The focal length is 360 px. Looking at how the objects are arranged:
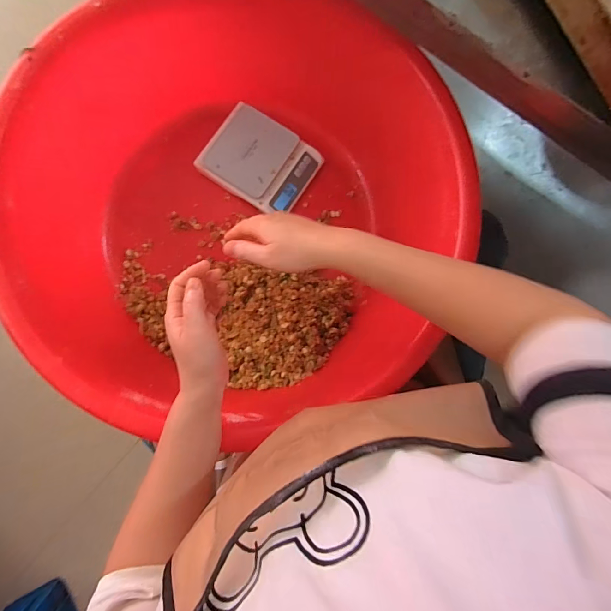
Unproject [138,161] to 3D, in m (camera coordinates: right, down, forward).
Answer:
(-0.297, -0.257, 0.590)

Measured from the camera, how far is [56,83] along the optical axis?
440 mm

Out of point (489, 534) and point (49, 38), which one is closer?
point (489, 534)

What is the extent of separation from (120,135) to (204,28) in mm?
214

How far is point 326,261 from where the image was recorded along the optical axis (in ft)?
1.228

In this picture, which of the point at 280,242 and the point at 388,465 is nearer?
the point at 388,465

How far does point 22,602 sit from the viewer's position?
0.911m

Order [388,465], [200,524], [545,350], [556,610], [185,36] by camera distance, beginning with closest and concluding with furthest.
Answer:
1. [556,610]
2. [388,465]
3. [200,524]
4. [545,350]
5. [185,36]

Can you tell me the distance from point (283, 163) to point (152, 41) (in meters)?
0.266

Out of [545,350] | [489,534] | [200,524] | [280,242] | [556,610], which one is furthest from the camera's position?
[280,242]

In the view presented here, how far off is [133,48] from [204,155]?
17.8cm

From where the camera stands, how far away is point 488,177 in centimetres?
104.7

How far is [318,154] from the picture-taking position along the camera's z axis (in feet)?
2.077

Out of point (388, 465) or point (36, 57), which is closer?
point (388, 465)

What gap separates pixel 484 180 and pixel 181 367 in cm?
103.6

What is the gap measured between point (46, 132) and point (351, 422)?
54.4cm

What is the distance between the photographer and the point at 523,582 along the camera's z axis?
174mm

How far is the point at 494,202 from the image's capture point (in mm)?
1059

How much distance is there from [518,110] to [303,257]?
0.983 feet

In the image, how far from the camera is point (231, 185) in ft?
1.967

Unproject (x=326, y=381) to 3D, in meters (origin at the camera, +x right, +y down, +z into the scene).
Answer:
(0.025, 0.100, 0.496)

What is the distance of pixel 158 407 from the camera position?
0.429 m

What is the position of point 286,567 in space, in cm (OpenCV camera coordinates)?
(-1.3, 15.1, 21.7)
